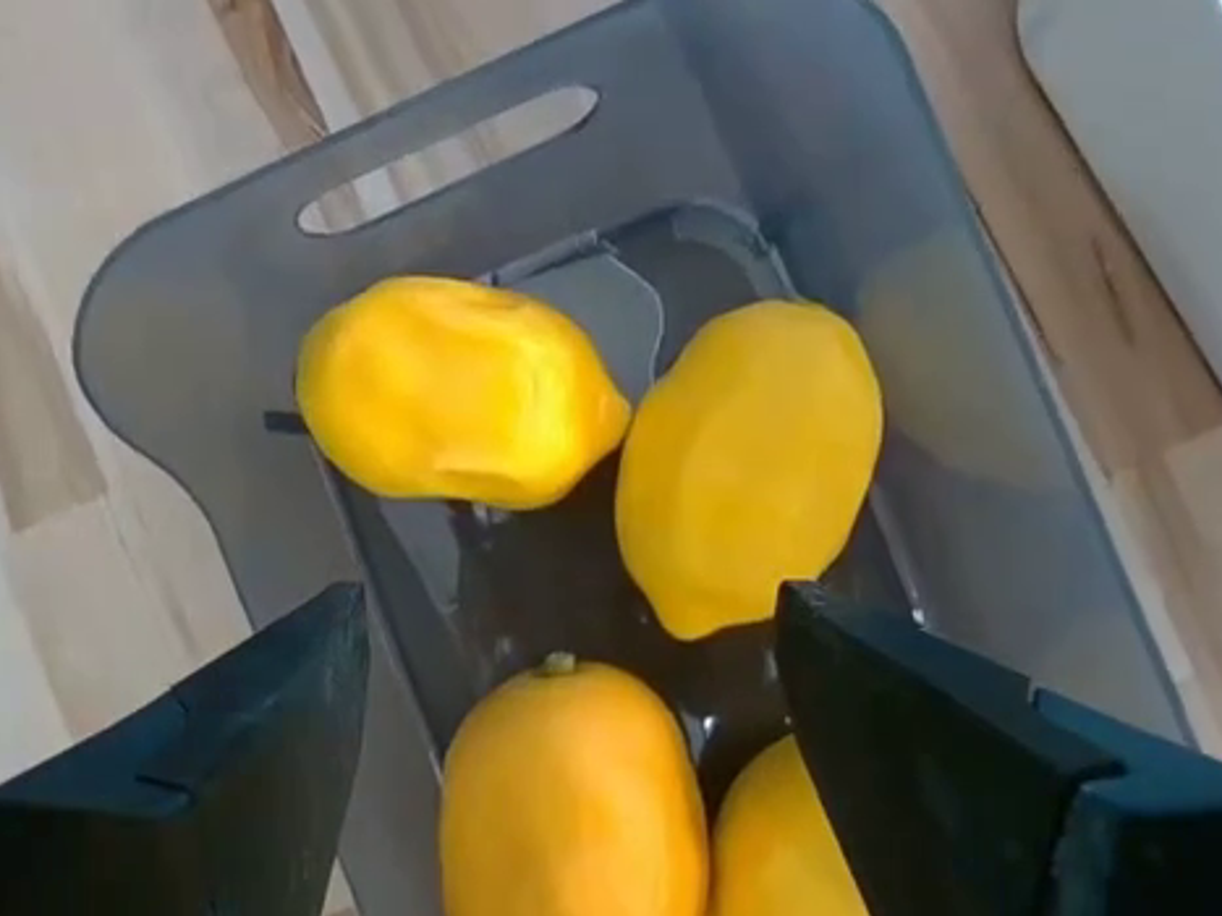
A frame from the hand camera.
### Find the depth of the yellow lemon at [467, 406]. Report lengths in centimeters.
16.1 cm

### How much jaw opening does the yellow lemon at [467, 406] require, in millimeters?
42 mm

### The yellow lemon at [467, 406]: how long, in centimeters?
6.8 cm

